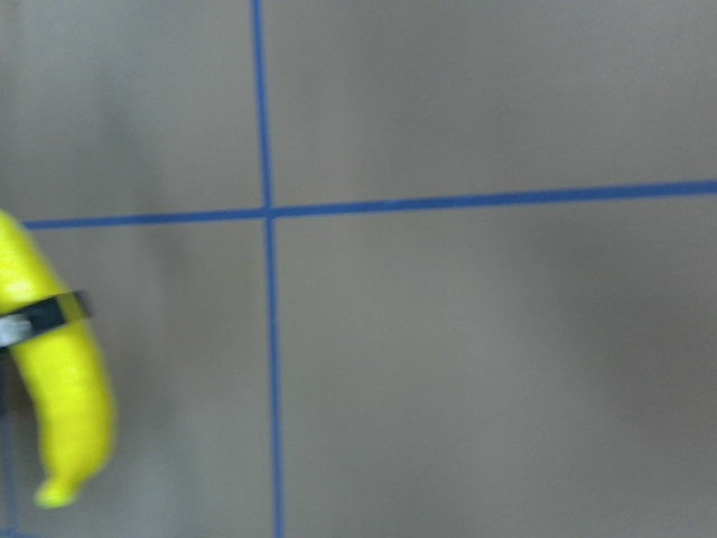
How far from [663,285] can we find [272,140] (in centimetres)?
34.0

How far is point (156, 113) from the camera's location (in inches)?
20.07

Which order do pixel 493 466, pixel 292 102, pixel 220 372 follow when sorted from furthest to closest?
pixel 220 372
pixel 292 102
pixel 493 466

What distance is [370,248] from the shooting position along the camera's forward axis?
17.72 inches

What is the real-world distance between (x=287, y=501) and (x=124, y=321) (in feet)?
0.825

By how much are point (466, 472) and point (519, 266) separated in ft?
0.592

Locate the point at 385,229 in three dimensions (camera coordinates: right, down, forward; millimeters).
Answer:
(23, -33, 443)

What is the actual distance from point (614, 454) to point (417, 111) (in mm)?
310

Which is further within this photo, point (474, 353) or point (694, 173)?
point (474, 353)

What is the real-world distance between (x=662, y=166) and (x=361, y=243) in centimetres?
23.6

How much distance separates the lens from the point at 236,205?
489 mm

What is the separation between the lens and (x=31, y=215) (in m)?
0.585

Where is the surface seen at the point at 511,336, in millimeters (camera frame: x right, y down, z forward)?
(122, 56, 414)

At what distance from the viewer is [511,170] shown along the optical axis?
403mm

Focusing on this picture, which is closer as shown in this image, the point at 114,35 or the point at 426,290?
the point at 426,290

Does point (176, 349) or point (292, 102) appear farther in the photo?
point (176, 349)

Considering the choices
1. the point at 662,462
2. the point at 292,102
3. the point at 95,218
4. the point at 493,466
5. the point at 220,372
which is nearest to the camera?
the point at 662,462

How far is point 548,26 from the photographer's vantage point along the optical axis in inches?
15.09

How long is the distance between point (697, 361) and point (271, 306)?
0.346m

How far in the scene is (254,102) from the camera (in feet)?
1.552

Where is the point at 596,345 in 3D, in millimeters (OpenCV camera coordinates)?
(180, 59, 392)

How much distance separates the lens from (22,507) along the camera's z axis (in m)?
0.624

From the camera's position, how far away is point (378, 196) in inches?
17.45
